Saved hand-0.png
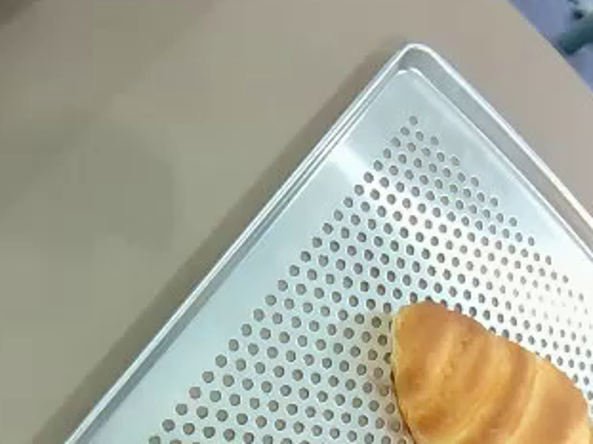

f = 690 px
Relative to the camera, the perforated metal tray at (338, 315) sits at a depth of 28.7 cm.
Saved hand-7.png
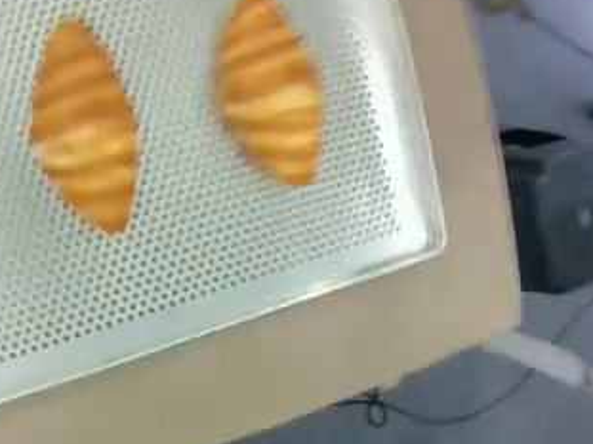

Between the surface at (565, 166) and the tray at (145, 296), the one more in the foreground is the tray at (145, 296).
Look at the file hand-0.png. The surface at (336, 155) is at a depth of 30.3 cm.
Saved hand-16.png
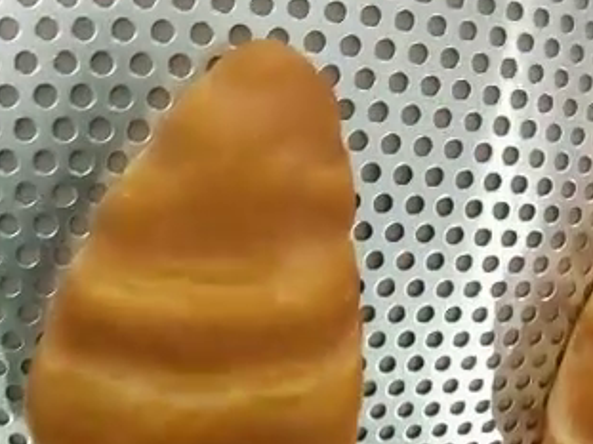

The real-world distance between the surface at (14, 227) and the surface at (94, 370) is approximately 4.4 cm.
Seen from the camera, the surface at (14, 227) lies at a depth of 14.2 cm.
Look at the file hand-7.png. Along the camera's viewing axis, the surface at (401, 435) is 167.0 cm out.
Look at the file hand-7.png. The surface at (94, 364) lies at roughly 47.0 cm from the camera.
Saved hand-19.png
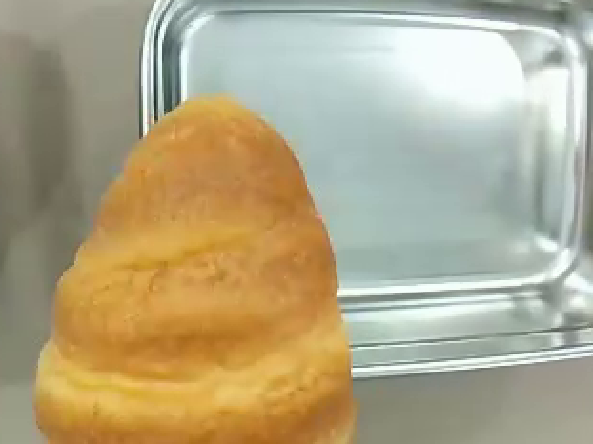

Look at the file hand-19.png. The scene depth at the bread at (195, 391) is 9.7 cm.
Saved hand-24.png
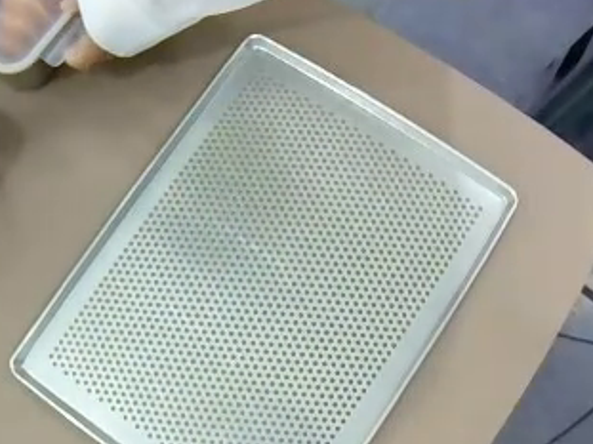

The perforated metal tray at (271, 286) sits 62.1 cm from the camera.
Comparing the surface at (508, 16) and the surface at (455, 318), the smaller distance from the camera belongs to the surface at (455, 318).
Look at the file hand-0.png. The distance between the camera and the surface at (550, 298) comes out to 33.1 cm.
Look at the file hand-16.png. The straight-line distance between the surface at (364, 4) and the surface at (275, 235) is 6.1 cm.
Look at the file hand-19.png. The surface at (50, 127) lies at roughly 23.0 cm from the camera.
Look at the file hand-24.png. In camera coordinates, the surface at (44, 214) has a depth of 63.6 cm.
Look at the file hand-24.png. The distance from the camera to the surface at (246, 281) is 62.2 cm.
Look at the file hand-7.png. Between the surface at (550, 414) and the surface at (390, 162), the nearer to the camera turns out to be the surface at (390, 162).
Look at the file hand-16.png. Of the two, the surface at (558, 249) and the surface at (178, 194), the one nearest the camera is the surface at (178, 194).
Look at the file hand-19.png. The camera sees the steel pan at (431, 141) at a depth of 26.0 cm.
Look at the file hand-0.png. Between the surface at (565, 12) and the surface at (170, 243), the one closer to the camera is the surface at (170, 243).
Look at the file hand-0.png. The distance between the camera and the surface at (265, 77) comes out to 30.4 cm.
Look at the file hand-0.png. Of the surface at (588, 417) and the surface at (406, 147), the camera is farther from the surface at (406, 147).
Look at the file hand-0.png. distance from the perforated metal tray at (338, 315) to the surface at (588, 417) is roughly 11.6 cm
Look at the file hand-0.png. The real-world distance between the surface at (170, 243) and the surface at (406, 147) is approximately 12.1 cm.
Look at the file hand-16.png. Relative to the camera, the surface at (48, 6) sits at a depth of 13.0 cm.
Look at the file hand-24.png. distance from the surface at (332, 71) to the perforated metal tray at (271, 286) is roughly 22.4 cm
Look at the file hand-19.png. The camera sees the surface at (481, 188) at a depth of 26.8 cm.
